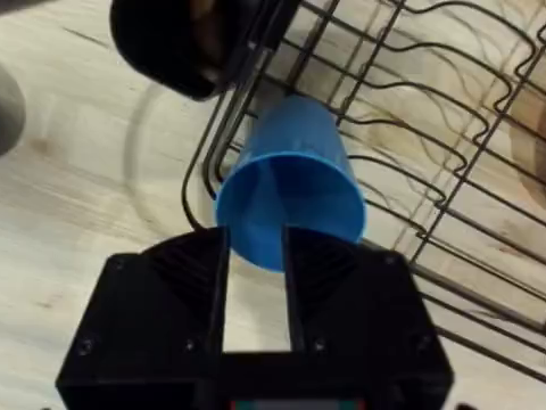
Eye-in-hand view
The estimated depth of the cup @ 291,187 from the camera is 28.5 centimetres.
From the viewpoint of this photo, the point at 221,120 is 30.6 centimetres away.
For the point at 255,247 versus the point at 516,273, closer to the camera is the point at 255,247.
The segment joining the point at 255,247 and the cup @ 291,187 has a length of 6.4 centimetres.
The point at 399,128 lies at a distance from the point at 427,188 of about 5.6 centimetres.
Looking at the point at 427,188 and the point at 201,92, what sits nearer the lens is the point at 201,92.
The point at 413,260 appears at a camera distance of 34.7 centimetres.
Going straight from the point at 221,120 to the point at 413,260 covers 19.1 centimetres.
